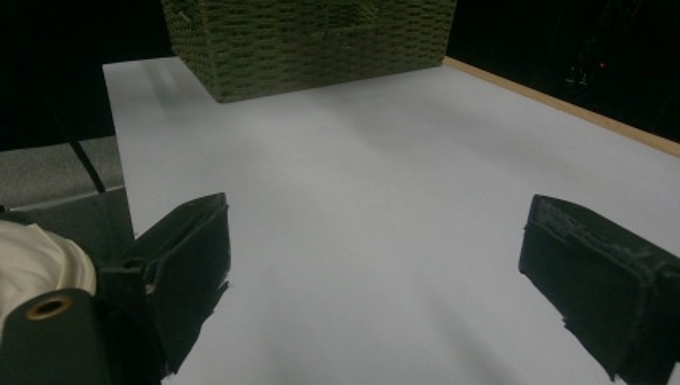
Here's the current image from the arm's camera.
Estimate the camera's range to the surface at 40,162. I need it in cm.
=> 109 cm
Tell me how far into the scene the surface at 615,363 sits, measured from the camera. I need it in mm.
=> 66 mm
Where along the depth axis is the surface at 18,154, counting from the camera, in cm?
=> 112 cm
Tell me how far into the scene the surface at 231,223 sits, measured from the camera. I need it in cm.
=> 25 cm
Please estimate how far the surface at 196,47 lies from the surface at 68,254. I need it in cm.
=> 28 cm
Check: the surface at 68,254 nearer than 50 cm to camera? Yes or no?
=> yes
